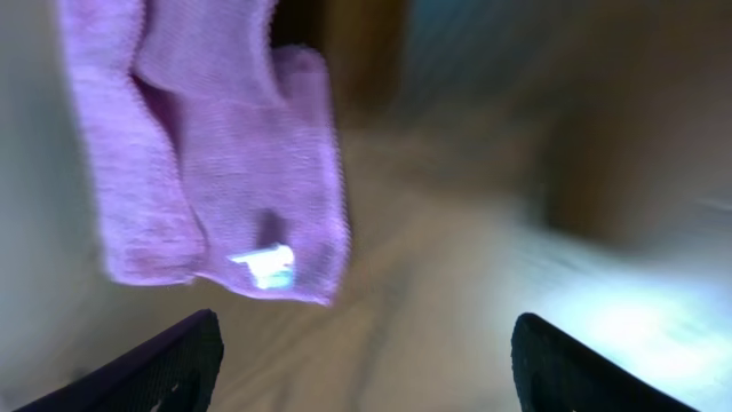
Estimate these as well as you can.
Input: Compute the displacement from the fingertips to the purple cloth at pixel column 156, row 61 in the end-effector frame.
A) 8.5 cm right, 6.2 cm up, 8.9 cm forward
B) 8.5 cm left, 6.2 cm down, 8.9 cm forward
C) 8.5 cm right, 6.2 cm down, 8.9 cm forward
D) 8.5 cm left, 6.2 cm up, 8.9 cm forward
Output: D)
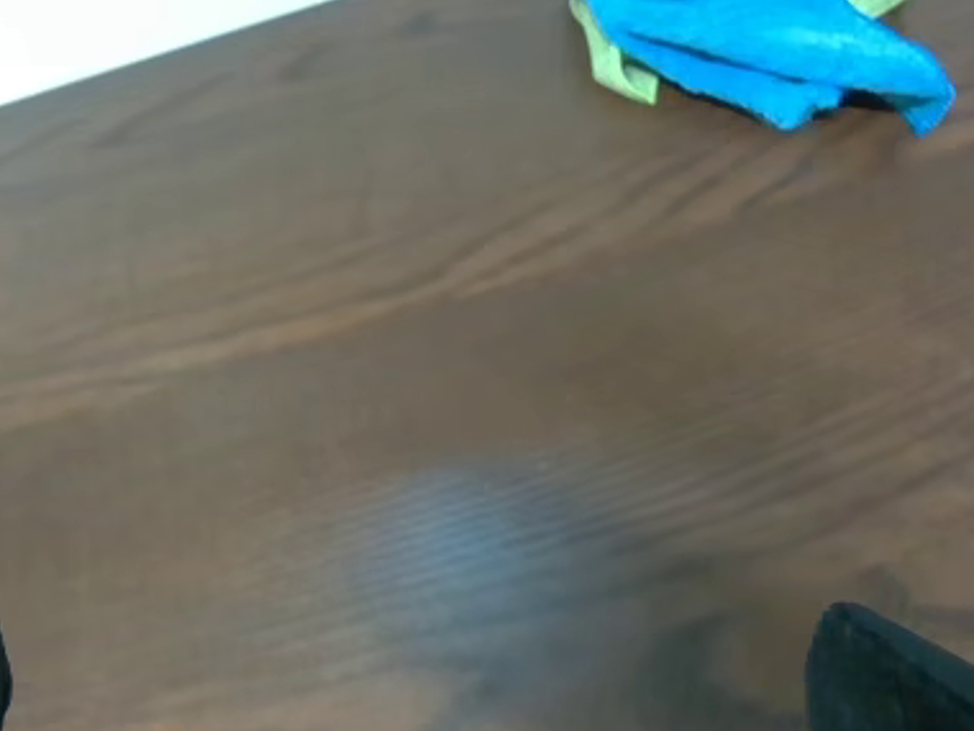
Input: Compute the displacement from the fingertips to the blue cloth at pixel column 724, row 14 in the end-effector frame.
A) 16.7 cm left, 5.7 cm up, 39.3 cm forward
B) 16.7 cm left, 5.7 cm down, 39.3 cm forward
C) 16.7 cm right, 5.7 cm down, 39.3 cm forward
D) 16.7 cm right, 5.7 cm up, 39.3 cm forward
Output: D)
